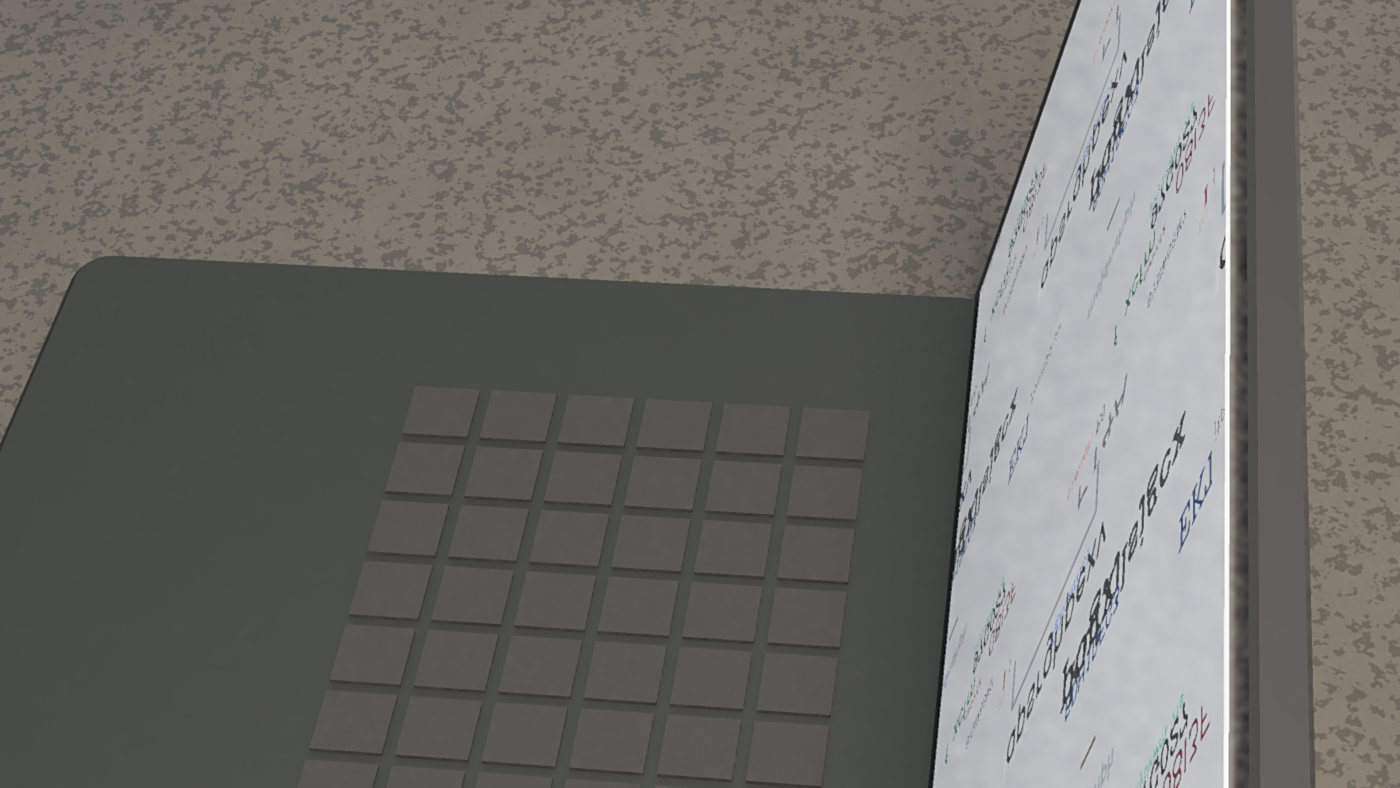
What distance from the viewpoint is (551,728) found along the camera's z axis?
0.59 m

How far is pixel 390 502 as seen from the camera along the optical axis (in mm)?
645

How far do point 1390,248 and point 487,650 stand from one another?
260mm

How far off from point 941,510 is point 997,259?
0.208ft

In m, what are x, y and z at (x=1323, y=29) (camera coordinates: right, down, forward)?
(0.174, -0.102, 0.770)

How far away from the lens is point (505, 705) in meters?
0.60

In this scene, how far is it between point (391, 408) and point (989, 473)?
0.16 m

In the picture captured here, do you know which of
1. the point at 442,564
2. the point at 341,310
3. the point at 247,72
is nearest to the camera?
the point at 442,564

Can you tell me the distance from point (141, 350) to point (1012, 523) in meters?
0.25

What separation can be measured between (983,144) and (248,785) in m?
0.28

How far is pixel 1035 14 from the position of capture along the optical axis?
2.568 feet

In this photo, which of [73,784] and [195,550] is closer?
[73,784]

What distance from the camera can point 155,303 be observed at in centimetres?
70.0

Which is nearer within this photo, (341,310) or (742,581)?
(742,581)

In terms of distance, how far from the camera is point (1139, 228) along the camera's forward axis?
471 mm

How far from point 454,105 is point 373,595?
0.19 meters

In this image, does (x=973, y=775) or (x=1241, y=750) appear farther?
(x=973, y=775)

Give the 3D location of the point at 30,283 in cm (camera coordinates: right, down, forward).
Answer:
(-17.6, -2.9, 72.7)

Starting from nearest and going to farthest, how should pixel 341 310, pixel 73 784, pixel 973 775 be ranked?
pixel 973 775 < pixel 73 784 < pixel 341 310

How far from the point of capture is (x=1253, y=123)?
1.323ft

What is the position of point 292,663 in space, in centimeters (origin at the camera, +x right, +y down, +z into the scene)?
(-9.1, 6.0, 61.3)

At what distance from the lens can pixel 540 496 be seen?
645 millimetres

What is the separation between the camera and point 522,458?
0.65 meters
